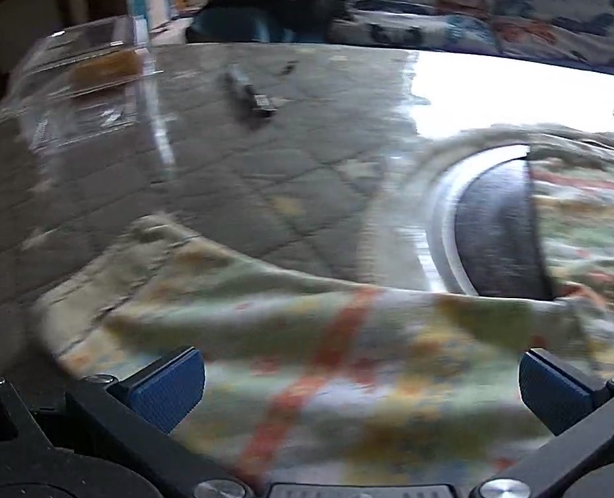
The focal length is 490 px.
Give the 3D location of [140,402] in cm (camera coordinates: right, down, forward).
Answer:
(-3.8, 3.4, 10.2)

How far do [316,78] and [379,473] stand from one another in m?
0.39

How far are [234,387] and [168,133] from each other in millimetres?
258

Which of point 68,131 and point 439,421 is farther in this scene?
point 68,131

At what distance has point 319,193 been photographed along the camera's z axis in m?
0.30

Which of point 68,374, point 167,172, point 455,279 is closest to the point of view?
point 68,374

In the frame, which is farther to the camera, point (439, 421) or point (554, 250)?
point (554, 250)

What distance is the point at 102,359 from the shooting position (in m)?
0.20

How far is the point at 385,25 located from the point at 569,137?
1373mm

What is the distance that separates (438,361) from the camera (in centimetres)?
19.7

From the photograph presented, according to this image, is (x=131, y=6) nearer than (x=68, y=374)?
No

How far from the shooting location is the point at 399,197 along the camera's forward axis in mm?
299

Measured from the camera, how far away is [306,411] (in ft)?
0.59

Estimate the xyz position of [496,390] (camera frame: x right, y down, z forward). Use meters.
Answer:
(0.076, 0.058, 0.183)

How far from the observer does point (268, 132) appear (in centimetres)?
37.2

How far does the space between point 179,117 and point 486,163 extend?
257 millimetres

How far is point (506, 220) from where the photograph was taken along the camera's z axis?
0.28 m

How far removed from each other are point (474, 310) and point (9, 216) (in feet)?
1.01

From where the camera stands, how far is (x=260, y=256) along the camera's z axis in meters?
0.26

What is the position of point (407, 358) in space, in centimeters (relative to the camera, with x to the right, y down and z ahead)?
(4.1, 4.6, 19.8)

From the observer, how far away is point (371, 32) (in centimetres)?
155.8

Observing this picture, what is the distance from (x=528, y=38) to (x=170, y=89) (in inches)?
59.94

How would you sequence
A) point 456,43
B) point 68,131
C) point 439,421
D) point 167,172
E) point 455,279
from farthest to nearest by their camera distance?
1. point 456,43
2. point 68,131
3. point 167,172
4. point 455,279
5. point 439,421
